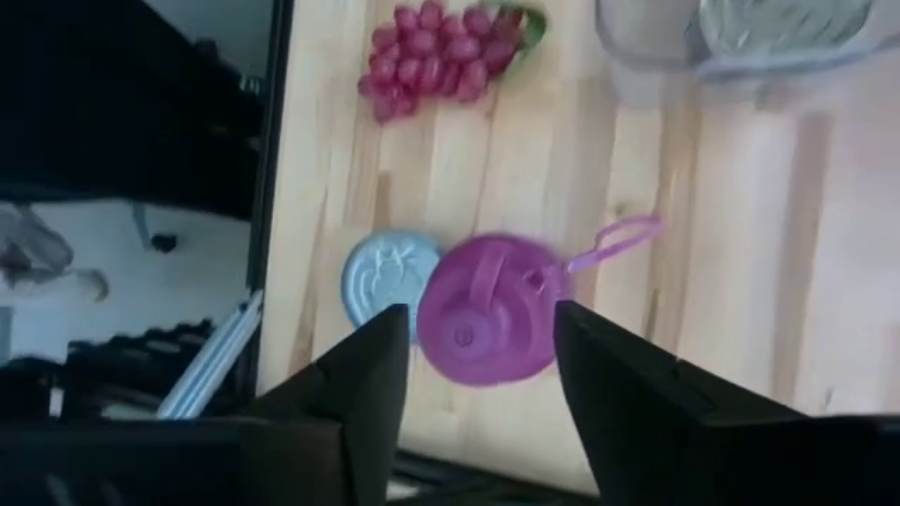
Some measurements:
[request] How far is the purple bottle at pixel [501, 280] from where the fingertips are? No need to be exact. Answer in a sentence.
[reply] The purple bottle at pixel [501, 280] sits 2 inches from the gripper's fingertips.
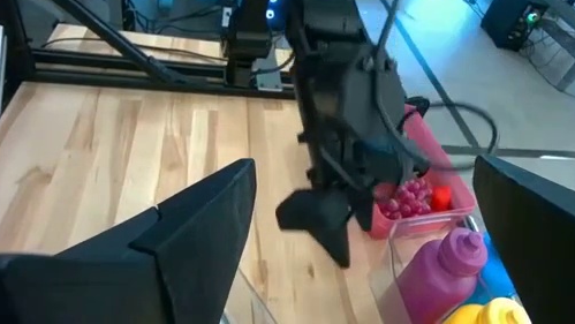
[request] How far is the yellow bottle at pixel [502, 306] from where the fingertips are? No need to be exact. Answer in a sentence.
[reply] The yellow bottle at pixel [502, 306] sits 13 inches from the gripper's fingertips.
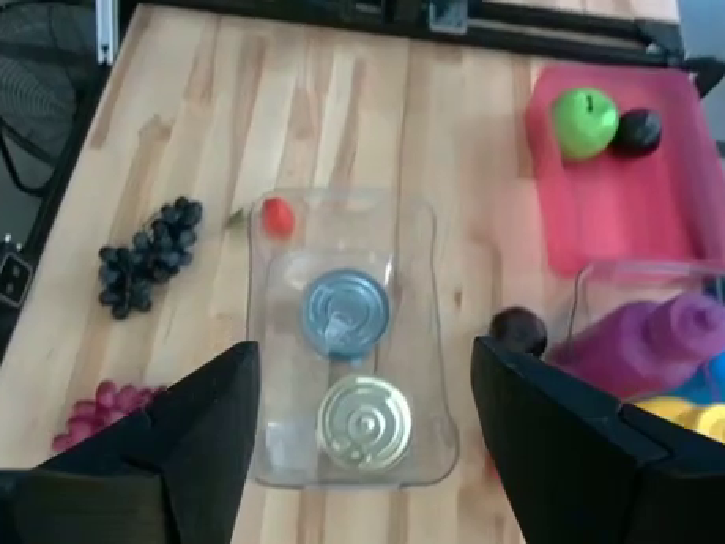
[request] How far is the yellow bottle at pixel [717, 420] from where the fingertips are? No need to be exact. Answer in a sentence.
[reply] The yellow bottle at pixel [717, 420] sits 13 inches from the gripper's fingertips.
